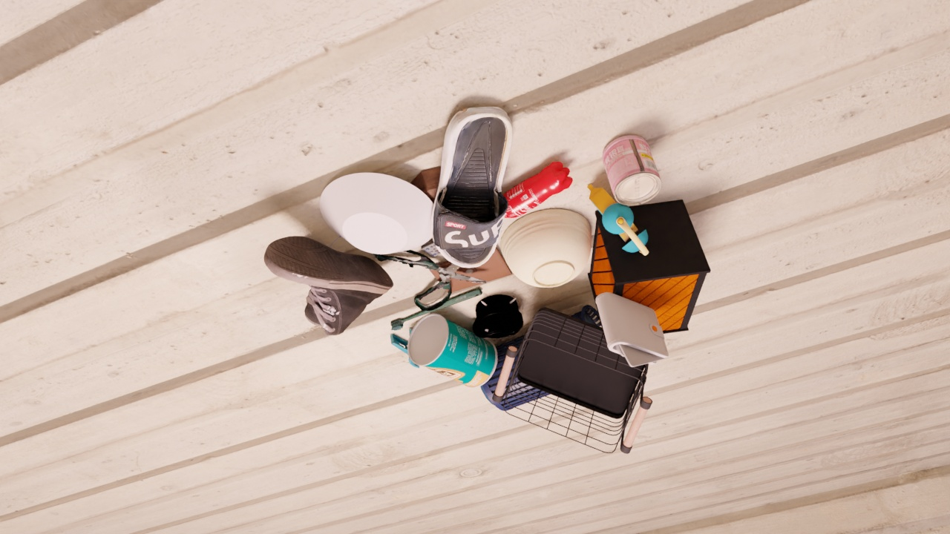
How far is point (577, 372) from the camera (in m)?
1.09
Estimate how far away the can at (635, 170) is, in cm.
94.8
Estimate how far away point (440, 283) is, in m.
1.14
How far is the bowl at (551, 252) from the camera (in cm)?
109.3
